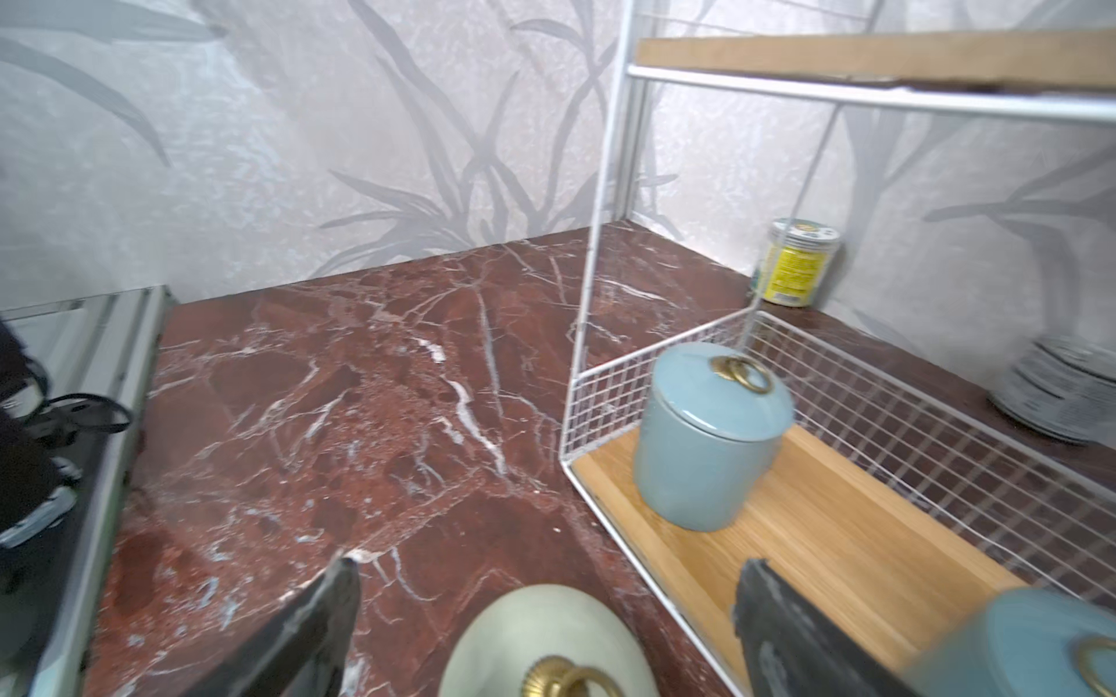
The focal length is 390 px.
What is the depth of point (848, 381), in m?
0.403
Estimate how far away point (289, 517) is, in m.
0.259
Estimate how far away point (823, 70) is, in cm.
10.8
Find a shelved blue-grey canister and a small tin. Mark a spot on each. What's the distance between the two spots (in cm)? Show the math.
Shelved blue-grey canister: at (718, 417), depth ≈ 20.9 cm
Small tin: at (811, 243), depth ≈ 47.6 cm
Gap in the image plane ≈ 28.0 cm
Depth gap = 47.6 - 20.9 = 26.7 cm
Distance = √(gap in the image plane² + depth gap²) = √(28.0² + 26.7²) = 38.7 cm
